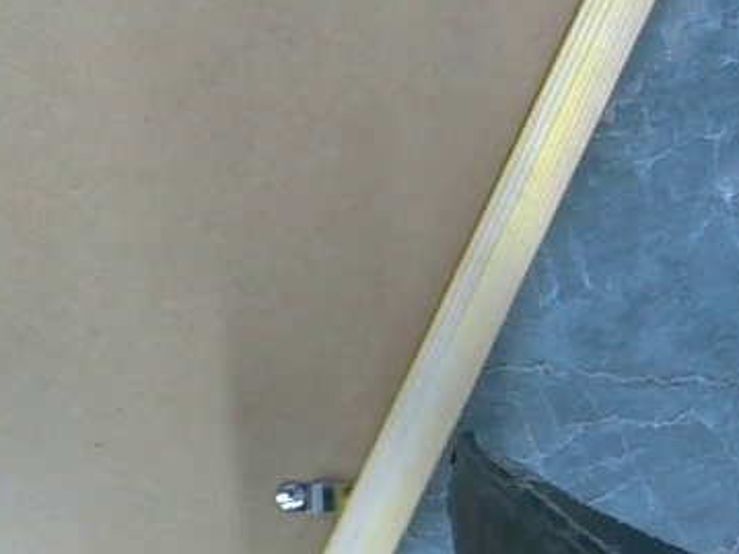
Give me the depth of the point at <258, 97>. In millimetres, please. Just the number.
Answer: 235
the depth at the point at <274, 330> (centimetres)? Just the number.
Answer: 23.8
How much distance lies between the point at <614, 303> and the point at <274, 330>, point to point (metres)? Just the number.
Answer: 0.088
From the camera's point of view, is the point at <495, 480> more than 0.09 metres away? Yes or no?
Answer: Yes
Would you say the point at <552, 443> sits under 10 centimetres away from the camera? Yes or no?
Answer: No
